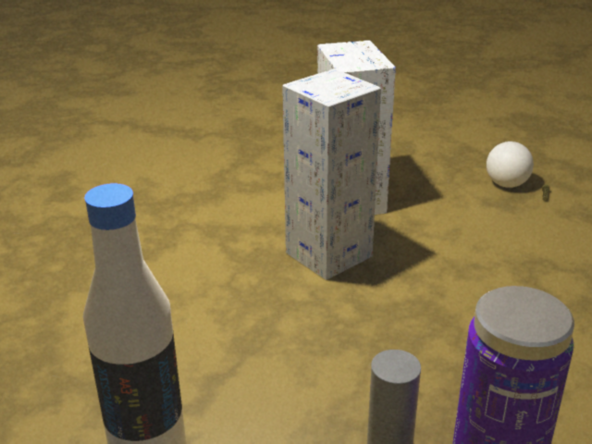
range to the box at pixel column 330, row 170 ... 74.0 centimeters
depth at the spot at pixel column 99, row 80 ... 129.1 centimeters
depth at the cylinder at pixel column 393, row 398 ... 56.1 centimeters
depth gap the ball at pixel column 510, row 164 vs the jar at pixel column 514, row 368 ... 43.8 centimeters
depth at the spot at pixel column 299, row 252 ... 82.7 centimeters
the spot at pixel column 22, row 30 depth (from camera) ... 151.8 centimeters
